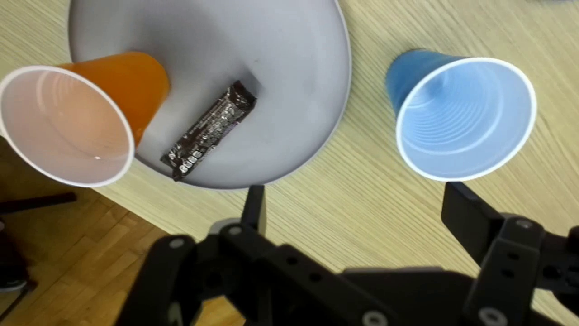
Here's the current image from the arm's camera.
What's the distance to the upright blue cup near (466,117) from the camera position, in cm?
around 28.4 centimetres

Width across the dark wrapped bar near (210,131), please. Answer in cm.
around 3.0 centimetres

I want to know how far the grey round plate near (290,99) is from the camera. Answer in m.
around 0.339 metres

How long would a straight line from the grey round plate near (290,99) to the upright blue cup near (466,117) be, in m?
around 0.163 metres

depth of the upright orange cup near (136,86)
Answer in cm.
around 26.2 centimetres

